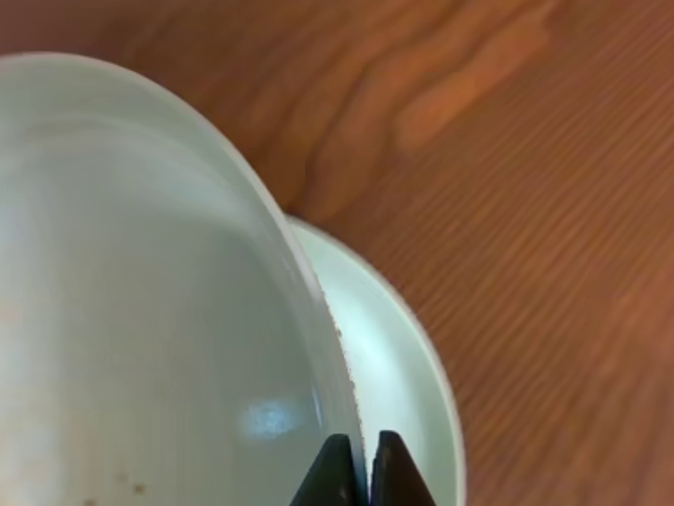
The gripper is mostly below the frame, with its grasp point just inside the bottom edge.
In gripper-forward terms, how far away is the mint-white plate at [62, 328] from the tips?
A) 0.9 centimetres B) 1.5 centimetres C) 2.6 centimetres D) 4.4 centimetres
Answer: D
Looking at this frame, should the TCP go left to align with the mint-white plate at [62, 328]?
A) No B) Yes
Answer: B
